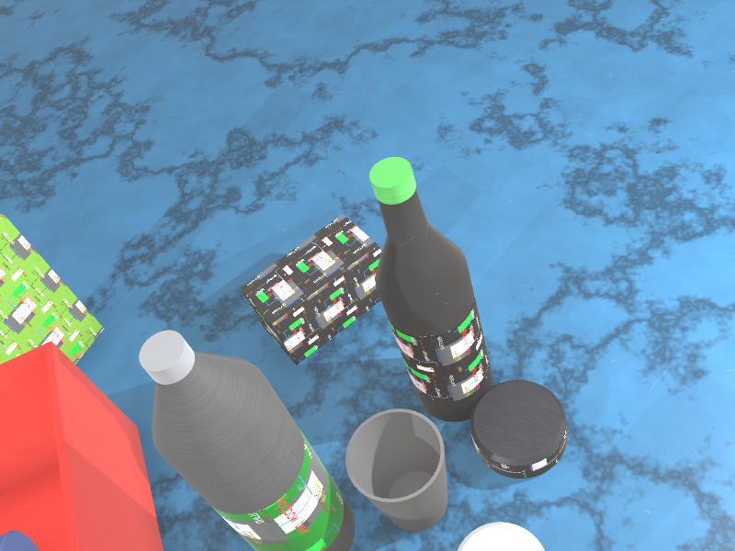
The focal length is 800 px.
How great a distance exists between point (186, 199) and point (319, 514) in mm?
544

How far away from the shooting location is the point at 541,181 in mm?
922

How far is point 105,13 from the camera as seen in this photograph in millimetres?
1409

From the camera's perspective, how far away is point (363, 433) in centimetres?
67.4

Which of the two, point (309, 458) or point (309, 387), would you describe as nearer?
point (309, 458)

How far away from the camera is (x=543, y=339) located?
31.21 inches

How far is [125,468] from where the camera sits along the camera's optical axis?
75.1 centimetres

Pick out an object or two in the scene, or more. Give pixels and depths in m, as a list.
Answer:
- bottle [243, 449]: 0.524 m
- can [519, 429]: 0.702 m
- box [317, 288]: 0.799 m

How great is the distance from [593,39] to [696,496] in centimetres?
62.9

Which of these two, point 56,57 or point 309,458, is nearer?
point 309,458

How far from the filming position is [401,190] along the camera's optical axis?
54.9cm

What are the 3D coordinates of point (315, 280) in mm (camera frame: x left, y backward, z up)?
(53, -806, -5)

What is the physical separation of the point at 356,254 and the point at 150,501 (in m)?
0.32

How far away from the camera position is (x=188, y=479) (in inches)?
21.53

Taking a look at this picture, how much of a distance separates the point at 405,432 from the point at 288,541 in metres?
0.14

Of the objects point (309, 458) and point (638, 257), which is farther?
point (638, 257)

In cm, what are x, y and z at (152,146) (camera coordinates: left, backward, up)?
(30.8, -113.9, 18.5)

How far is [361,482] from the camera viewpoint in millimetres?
664
